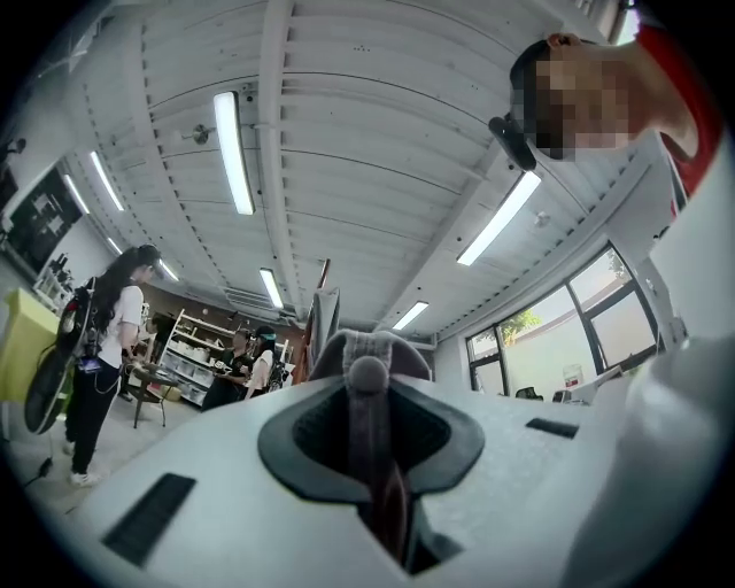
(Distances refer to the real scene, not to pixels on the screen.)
- est. distance point 427,153 to point 245,236: 2.61 meters
- est. distance point 505,260 to point 462,148: 1.79 meters
- est. distance point 461,218 to point 379,260: 1.24 meters
- point 461,218 vs point 245,236 nearer: point 461,218
- distant one of point 462,148, point 505,260: point 505,260
- range to point 234,278: 3.23 meters
- depth to point 427,153: 1.25 meters
- point 379,260 distance from viewpoint: 2.49 meters
